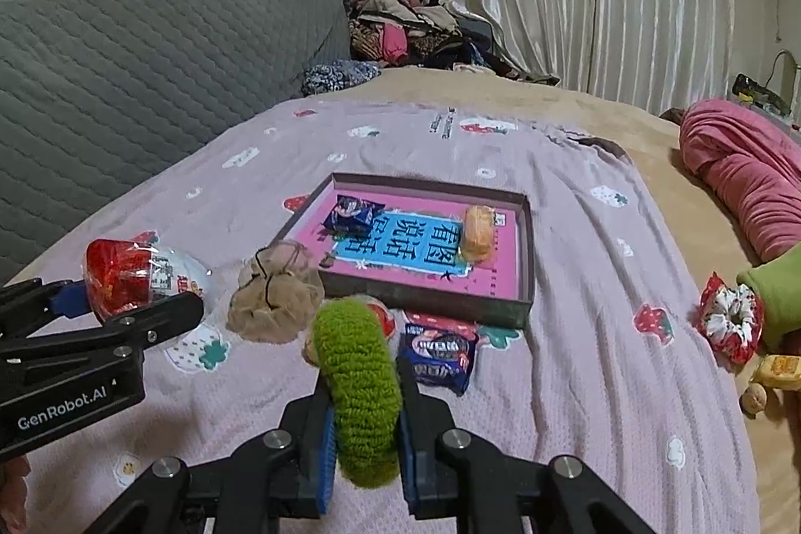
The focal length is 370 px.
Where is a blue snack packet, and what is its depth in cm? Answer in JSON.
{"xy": [439, 357], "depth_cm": 29.2}
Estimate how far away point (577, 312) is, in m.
0.342
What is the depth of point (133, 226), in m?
0.514
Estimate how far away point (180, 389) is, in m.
0.294
